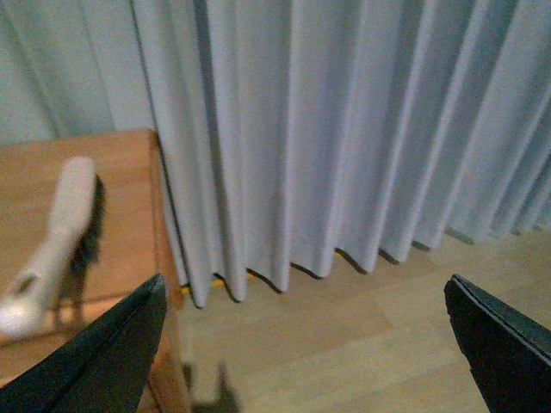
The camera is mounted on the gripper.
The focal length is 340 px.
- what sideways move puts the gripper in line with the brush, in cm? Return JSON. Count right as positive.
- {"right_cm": -17.8}
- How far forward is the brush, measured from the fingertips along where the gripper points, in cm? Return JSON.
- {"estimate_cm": 15.1}
